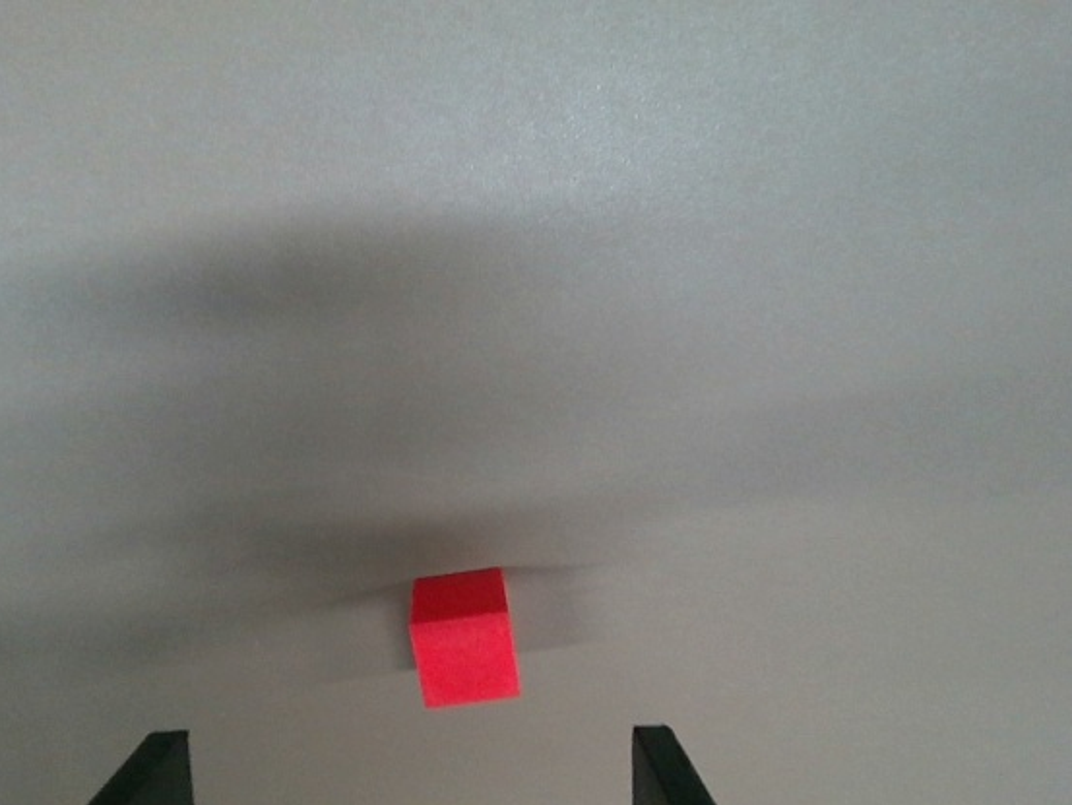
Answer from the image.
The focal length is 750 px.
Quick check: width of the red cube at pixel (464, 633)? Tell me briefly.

My estimate is 1.4 inches.

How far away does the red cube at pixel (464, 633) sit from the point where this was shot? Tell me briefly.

The camera is 10.2 inches from the red cube at pixel (464, 633).

